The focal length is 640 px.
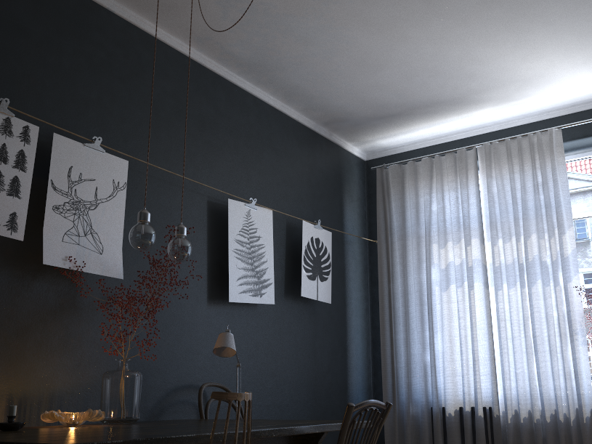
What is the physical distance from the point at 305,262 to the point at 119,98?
1.80 meters

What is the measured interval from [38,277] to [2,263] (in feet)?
0.60

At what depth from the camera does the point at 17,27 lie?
10.4 feet

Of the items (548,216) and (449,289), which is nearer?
(548,216)

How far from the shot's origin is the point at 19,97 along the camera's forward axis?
10.3ft

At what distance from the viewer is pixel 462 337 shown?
4.91m

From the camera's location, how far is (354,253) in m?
5.56

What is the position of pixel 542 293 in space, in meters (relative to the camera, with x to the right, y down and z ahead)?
(1.80, 0.53, 4.63)

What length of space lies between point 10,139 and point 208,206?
55.0 inches

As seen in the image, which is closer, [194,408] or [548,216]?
[194,408]

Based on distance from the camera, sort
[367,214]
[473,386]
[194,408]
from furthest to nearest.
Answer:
[367,214]
[473,386]
[194,408]

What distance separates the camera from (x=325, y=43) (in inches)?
161

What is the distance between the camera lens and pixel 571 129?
194 inches

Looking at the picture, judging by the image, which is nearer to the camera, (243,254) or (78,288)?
(78,288)

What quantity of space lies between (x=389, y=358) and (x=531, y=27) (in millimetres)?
2756

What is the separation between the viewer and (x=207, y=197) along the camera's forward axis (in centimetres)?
412

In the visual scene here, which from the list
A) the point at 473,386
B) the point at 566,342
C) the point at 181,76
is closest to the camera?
the point at 181,76

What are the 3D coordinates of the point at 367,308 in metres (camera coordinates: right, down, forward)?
(0.63, 0.75, 5.61)

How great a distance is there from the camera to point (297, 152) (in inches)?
199

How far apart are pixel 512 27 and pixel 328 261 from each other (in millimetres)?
2145

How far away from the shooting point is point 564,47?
13.5 feet

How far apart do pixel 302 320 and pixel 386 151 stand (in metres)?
1.91

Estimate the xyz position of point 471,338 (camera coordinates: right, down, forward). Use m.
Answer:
(1.35, 0.90, 4.92)
